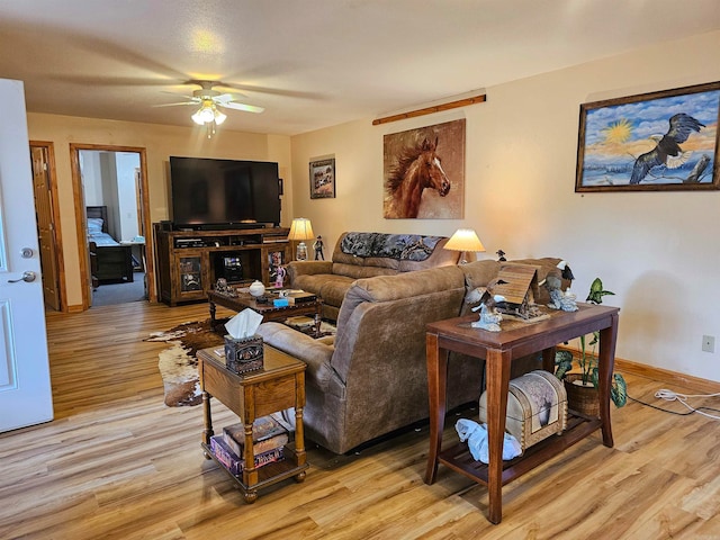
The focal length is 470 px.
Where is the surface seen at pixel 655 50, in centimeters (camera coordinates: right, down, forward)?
(211, -157, 337)

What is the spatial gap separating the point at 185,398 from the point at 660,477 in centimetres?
279

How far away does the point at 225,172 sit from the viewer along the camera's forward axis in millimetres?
6750

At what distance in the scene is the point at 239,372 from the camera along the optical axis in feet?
6.56

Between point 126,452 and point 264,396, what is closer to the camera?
point 264,396

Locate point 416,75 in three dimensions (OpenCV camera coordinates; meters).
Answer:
(0.50, -1.71, 4.14)

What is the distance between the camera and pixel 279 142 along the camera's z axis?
7590 mm

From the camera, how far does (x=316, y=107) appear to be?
5.43m

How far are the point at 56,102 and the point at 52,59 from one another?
72.0 inches

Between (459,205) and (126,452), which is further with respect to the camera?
(459,205)

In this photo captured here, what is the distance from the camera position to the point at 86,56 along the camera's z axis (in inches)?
138

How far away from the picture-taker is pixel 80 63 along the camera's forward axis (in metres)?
3.67

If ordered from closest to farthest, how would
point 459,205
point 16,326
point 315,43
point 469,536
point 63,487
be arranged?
1. point 469,536
2. point 63,487
3. point 16,326
4. point 315,43
5. point 459,205

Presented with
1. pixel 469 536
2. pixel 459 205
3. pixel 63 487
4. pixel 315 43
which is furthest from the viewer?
pixel 459 205

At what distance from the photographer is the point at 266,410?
204cm

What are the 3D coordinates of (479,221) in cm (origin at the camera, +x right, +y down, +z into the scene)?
(121, -50, 477)

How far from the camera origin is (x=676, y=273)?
3377 mm

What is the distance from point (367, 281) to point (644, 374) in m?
2.68

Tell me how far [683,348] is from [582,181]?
4.77ft

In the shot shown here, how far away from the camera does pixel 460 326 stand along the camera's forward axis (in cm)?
206

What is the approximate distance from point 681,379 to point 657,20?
2.42m

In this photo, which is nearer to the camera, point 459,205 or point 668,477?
point 668,477

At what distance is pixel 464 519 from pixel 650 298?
8.17 feet
